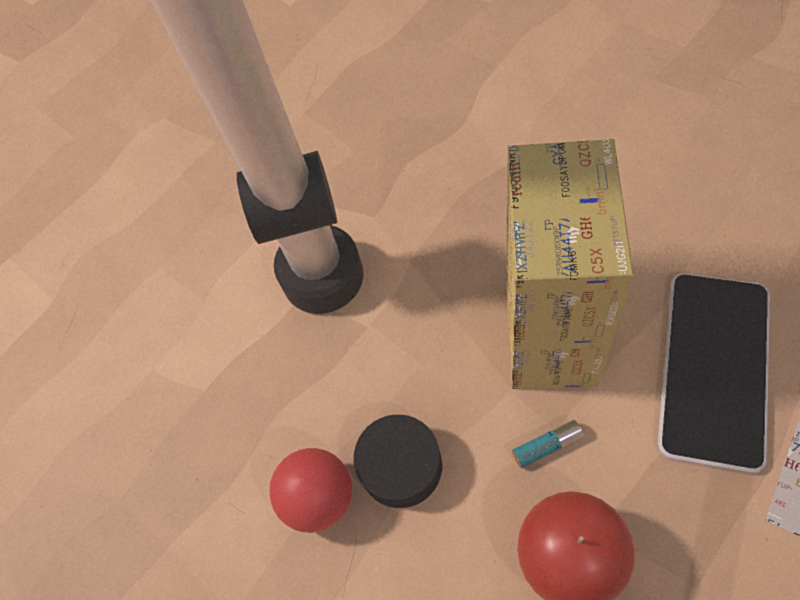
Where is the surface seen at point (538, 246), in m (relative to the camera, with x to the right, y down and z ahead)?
(0.077, -0.030, 0.428)

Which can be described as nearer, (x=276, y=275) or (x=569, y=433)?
(x=569, y=433)

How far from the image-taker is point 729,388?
54.7 cm

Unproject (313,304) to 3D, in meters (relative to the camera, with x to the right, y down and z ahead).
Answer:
(-0.068, 0.004, 0.603)

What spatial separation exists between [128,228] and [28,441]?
0.20 m

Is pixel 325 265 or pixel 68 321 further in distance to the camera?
pixel 68 321

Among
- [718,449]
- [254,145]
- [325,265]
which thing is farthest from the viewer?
[325,265]

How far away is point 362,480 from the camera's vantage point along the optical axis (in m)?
0.53

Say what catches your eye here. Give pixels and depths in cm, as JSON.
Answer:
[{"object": "phone", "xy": [716, 374], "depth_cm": 55.3}, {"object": "cap", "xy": [398, 461], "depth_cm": 53.2}]

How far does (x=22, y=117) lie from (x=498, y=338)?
1.713ft

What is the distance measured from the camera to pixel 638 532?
20.44 inches

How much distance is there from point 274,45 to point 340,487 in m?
0.46

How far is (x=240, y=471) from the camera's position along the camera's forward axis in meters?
0.57

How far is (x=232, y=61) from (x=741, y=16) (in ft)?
1.76

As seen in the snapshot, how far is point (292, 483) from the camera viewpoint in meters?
0.51

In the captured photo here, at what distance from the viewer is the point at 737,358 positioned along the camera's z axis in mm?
556

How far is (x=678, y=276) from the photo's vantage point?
59.1 centimetres

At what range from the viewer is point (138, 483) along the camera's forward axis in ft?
1.89
